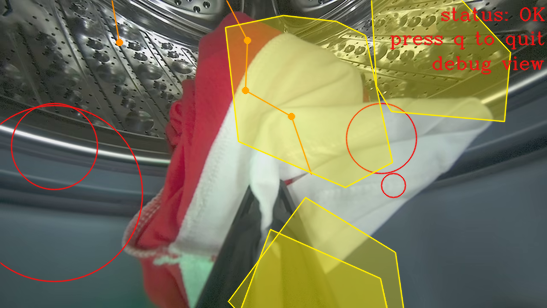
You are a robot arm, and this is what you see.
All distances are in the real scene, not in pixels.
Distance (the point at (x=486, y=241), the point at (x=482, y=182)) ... 54 millimetres.
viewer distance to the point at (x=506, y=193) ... 174 millimetres.
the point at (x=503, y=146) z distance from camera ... 173 millimetres.
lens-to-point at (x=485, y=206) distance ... 183 millimetres.
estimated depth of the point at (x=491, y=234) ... 177 millimetres.
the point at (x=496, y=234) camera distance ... 175 millimetres.
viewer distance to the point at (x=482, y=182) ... 186 millimetres.
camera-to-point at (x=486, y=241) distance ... 179 millimetres.
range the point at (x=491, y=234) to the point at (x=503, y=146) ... 79 millimetres.
